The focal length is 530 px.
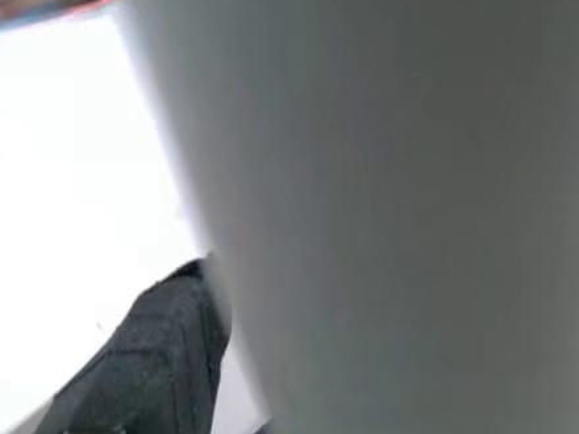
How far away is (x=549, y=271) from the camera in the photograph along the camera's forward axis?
0.145 feet

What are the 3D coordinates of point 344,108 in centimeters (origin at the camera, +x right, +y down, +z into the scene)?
(0.4, -0.9, 4.2)

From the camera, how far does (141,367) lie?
0.064 meters

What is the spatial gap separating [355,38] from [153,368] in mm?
46

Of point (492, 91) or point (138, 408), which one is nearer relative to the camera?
point (492, 91)

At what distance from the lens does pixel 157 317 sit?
0.241ft

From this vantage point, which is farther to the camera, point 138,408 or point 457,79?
point 138,408

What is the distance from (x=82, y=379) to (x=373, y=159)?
0.045m

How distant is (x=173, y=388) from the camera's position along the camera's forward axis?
0.226ft

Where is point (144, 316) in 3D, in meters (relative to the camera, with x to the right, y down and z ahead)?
(-0.021, 0.014, 0.076)

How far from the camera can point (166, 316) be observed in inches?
2.91

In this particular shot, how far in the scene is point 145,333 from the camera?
0.070 meters

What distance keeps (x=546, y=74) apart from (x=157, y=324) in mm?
56

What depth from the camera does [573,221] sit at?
1.66 inches

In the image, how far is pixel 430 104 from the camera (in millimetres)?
40

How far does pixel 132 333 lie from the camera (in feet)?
0.233

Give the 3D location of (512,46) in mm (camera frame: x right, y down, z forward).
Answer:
(16, -12, 37)
